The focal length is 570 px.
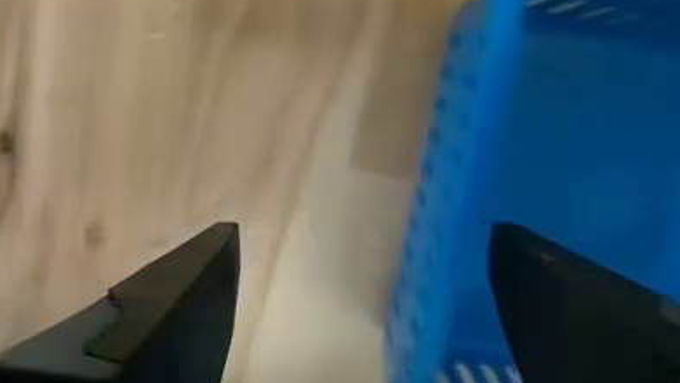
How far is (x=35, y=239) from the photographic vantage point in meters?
0.14

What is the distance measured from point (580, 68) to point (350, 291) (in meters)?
0.08

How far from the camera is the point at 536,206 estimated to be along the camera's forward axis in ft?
0.51

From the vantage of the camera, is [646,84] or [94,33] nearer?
[94,33]

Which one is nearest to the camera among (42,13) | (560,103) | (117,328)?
(117,328)

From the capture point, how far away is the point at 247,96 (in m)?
0.14

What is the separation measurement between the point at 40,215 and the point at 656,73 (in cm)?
16.1

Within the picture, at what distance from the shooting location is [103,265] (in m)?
0.14

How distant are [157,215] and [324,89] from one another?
52 mm

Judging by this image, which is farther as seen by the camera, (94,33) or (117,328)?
(94,33)

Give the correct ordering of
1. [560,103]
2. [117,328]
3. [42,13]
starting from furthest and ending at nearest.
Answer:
1. [560,103]
2. [42,13]
3. [117,328]

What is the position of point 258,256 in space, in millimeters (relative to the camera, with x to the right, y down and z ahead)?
(-21, 17, 148)

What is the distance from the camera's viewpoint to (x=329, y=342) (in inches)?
6.23

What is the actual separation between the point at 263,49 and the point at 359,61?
0.02 metres

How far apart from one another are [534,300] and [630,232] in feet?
0.30

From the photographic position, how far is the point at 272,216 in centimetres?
14.5

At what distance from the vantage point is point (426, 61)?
0.14 metres

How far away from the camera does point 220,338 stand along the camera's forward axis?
0.09 m

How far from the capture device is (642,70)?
148 mm

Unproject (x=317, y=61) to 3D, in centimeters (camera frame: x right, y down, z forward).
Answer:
(-0.6, -3.2, 13.6)

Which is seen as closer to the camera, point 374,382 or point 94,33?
point 94,33

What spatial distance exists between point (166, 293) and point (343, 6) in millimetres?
87

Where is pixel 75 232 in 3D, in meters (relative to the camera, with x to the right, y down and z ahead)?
(-0.066, 0.010, 0.138)
